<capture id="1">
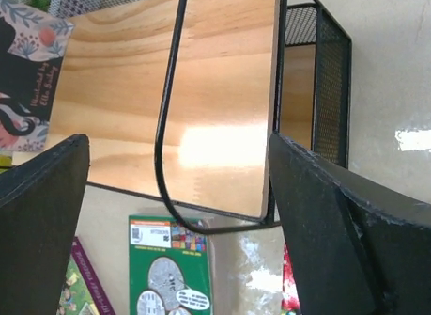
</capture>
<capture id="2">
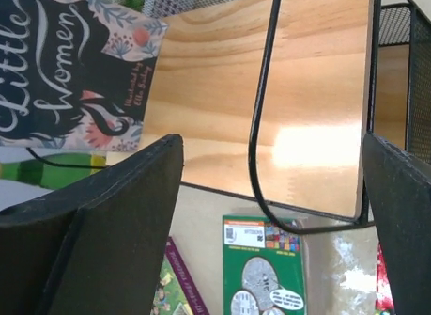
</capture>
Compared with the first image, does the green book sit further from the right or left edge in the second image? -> Left.
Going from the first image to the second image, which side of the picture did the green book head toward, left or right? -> Right.
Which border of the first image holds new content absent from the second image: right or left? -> Right.
